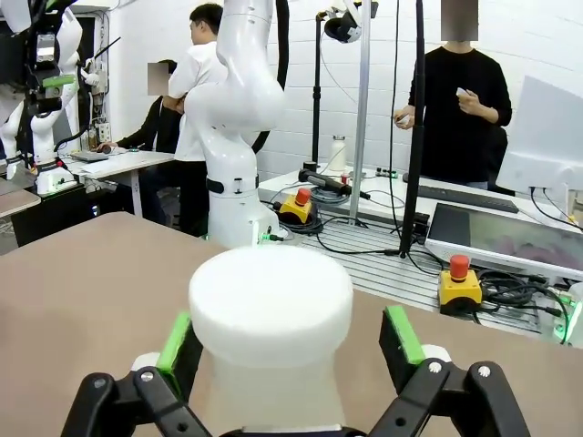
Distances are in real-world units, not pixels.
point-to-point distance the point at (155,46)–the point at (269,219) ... 12 ft.
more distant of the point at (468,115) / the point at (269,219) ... The point at (468,115).
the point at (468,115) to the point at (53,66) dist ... 5 ft.
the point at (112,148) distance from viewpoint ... 7 ft.
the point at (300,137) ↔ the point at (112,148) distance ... 5 ft.
